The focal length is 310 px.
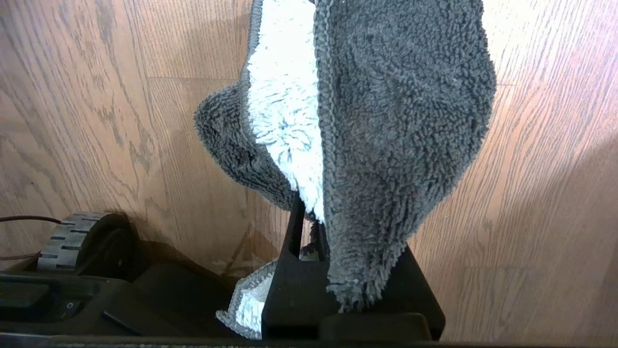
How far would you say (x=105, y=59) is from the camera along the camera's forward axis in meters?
0.415

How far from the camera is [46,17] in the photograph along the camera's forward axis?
1.294 ft

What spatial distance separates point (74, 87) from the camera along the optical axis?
0.431 meters

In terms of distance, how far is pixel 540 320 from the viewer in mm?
623

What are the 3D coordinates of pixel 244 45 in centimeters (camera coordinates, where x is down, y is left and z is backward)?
(-17.1, 8.9, -40.6)

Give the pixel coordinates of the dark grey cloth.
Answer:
(400, 111)

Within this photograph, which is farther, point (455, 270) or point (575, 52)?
point (455, 270)

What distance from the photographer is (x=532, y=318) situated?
0.620m

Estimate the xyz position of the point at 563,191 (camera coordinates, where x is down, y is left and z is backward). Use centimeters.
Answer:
(2.6, -41.1, -50.3)

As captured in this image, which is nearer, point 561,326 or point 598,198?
point 598,198

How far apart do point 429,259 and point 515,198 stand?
0.560 feet

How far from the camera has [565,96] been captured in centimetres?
43.6

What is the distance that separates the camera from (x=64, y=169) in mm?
482

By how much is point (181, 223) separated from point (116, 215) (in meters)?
0.096

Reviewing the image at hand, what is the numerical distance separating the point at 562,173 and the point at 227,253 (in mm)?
563

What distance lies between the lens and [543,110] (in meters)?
0.443

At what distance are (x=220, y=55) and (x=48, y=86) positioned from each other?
25.2 cm
